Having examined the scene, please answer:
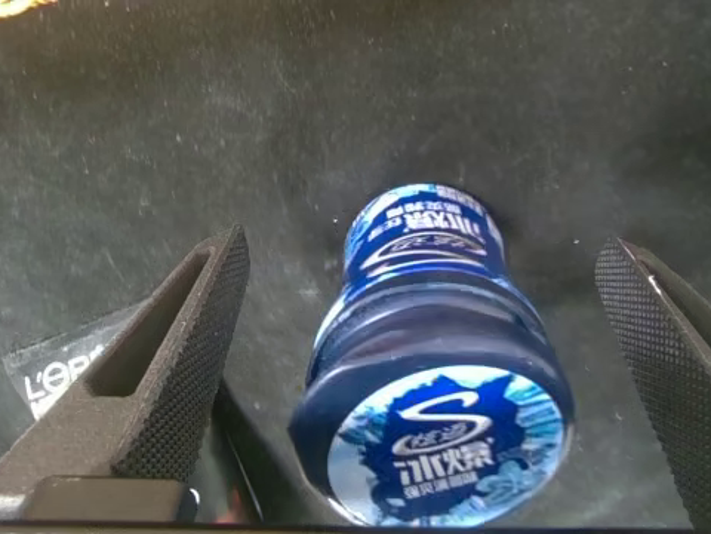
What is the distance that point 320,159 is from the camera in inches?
5.62

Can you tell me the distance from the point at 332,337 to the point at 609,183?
0.329 feet

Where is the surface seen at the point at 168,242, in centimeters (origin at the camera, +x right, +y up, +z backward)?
(-6.0, 0.8, -16.0)

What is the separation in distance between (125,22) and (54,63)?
25mm

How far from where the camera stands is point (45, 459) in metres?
0.072

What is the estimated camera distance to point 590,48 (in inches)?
4.82

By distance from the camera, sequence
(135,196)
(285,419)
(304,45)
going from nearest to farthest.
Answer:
(304,45) < (135,196) < (285,419)

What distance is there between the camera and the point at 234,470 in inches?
7.18

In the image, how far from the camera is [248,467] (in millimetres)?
199

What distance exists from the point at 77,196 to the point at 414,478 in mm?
136

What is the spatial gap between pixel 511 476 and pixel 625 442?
127 millimetres

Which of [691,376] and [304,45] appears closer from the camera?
[691,376]

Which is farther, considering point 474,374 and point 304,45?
point 304,45

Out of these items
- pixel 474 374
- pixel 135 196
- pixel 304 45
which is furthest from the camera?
pixel 135 196

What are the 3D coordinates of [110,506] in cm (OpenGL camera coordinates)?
(-3.2, -3.2, -6.5)

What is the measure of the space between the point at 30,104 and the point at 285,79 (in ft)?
0.250

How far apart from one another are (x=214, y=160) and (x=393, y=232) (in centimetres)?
6.4

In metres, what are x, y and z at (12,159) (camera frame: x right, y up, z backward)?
(-0.105, 0.033, -0.154)

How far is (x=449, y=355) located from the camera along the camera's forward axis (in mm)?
71

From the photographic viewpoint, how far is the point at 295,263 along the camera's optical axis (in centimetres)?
15.8

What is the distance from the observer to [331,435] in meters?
0.076

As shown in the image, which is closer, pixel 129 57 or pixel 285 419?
pixel 129 57

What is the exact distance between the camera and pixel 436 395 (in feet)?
0.239
